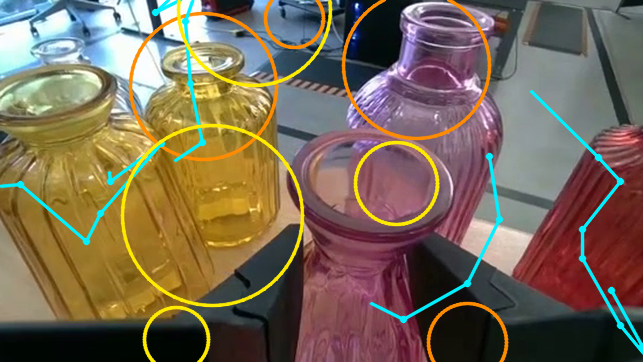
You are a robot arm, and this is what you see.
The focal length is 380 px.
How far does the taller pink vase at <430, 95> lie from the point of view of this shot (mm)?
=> 128 mm.
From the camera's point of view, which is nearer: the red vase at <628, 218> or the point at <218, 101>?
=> The red vase at <628, 218>.
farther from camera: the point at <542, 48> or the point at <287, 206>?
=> The point at <542, 48>.
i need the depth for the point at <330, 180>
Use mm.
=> 97 mm.
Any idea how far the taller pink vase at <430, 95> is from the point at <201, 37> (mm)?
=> 3217 mm.
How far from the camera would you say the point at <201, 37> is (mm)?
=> 2982 mm.
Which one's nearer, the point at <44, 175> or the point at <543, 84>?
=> The point at <44, 175>.
